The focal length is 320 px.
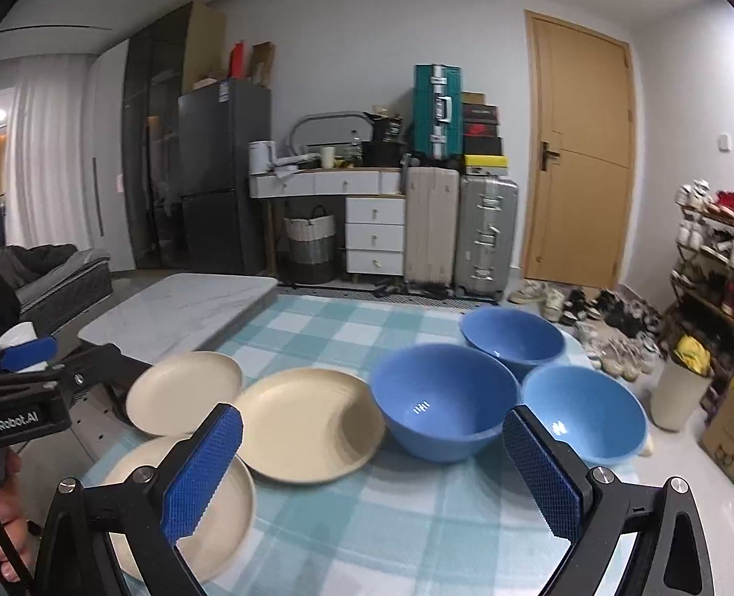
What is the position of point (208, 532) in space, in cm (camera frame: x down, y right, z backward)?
(22.3, -15.7, -21.8)

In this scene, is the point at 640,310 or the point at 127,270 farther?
the point at 127,270

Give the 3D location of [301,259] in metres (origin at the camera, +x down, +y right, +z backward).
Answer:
(-0.244, -0.412, -1.989)

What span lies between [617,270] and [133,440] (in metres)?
2.818

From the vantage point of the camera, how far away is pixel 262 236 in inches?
86.05

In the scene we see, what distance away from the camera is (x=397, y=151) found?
1682 mm

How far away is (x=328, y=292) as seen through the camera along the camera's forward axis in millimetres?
1925

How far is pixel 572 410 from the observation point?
0.335 m

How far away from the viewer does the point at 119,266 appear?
2.392 meters

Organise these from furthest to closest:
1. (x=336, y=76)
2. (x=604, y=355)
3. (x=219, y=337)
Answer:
(x=336, y=76)
(x=604, y=355)
(x=219, y=337)

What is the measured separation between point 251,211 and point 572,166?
225.0 cm

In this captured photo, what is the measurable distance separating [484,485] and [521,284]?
1.968 meters

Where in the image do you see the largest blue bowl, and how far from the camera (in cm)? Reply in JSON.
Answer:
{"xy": [443, 401], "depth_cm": 39.2}

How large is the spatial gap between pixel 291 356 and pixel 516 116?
2129 mm

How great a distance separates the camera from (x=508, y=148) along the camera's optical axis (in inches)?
72.51

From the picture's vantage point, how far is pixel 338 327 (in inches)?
24.43

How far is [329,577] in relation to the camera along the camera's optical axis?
7.73 inches

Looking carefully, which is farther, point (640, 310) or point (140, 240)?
point (140, 240)
